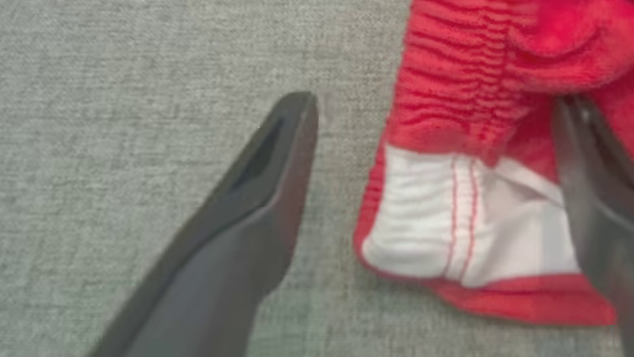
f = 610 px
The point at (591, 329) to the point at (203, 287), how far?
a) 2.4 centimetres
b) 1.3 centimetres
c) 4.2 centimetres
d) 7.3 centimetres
d
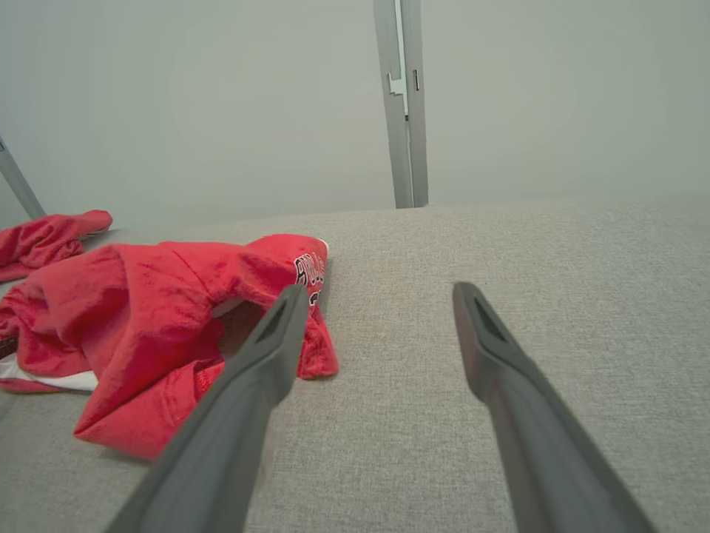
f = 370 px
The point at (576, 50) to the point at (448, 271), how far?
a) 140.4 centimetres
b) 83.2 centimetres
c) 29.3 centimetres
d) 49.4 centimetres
d
